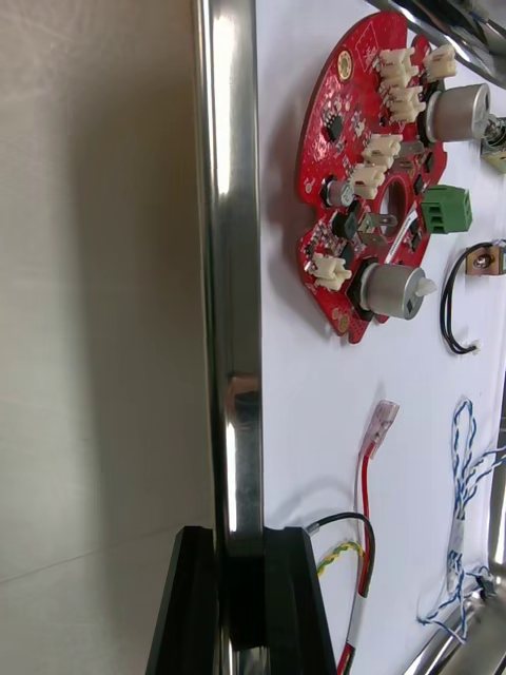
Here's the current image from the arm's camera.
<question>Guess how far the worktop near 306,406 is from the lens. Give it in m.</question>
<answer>The depth is 0.198 m.</answer>
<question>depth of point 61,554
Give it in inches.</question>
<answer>Estimated at 5.8 in.</answer>
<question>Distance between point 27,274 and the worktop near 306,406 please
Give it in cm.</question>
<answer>approx 13.0 cm</answer>
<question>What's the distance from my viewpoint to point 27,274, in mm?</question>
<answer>Somewhere near 125 mm.</answer>
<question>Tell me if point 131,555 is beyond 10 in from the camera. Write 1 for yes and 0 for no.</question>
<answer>0</answer>
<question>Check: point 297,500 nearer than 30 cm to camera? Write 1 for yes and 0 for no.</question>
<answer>1</answer>
